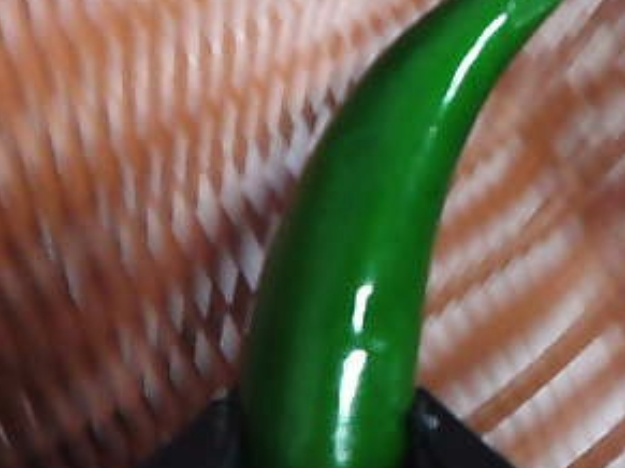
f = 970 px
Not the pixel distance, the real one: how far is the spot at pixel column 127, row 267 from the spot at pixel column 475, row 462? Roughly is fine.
roughly 0.10 meters
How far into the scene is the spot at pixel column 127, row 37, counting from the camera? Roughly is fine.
roughly 0.19 meters
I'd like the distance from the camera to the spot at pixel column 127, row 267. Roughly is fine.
roughly 0.19 meters
